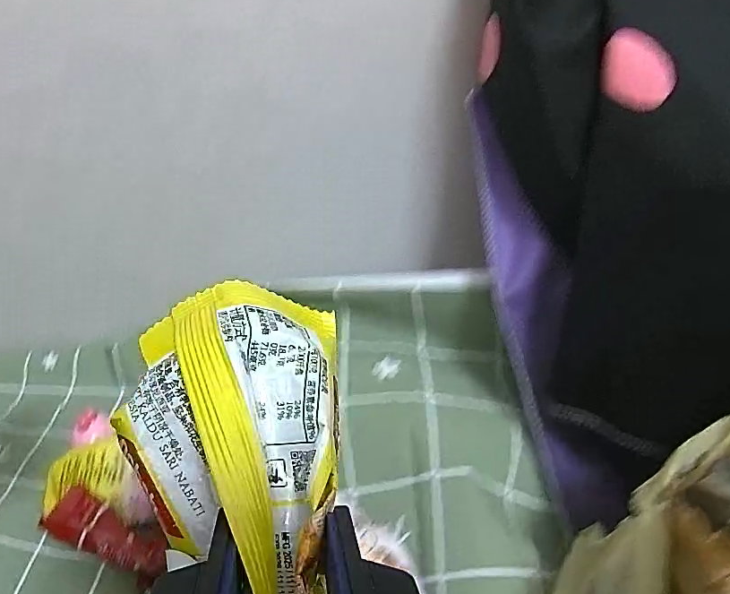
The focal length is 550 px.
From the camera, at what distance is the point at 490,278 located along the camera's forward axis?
0.30m

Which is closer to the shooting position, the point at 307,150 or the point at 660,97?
the point at 660,97

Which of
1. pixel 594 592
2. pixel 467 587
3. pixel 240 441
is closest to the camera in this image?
pixel 240 441

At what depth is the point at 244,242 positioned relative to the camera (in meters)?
0.36

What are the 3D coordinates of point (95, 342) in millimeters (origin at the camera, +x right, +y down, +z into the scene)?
(-211, 32, 399)

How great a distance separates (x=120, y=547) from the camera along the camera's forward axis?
9.12 inches

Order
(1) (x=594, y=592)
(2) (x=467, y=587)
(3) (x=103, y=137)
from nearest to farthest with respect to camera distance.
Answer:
(1) (x=594, y=592)
(2) (x=467, y=587)
(3) (x=103, y=137)

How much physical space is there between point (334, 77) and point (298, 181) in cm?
7.0

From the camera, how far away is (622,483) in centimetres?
25.0

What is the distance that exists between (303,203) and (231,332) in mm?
230

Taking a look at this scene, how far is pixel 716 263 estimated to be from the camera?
0.711ft

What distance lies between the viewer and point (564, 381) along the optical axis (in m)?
0.26

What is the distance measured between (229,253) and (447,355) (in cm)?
15.8

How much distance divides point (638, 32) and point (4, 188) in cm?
41.0

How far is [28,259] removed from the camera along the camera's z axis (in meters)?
0.37

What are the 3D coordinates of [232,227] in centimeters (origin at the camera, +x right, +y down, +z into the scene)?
(-8.6, -4.7, 35.7)

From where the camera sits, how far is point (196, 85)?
1.027 feet

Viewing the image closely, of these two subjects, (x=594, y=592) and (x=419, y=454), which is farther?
(x=419, y=454)

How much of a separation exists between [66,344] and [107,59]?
23.1 centimetres

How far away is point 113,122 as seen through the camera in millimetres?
321

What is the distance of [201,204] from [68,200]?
10.0cm

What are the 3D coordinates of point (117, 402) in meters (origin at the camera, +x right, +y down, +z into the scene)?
(-0.181, 0.075, 0.373)
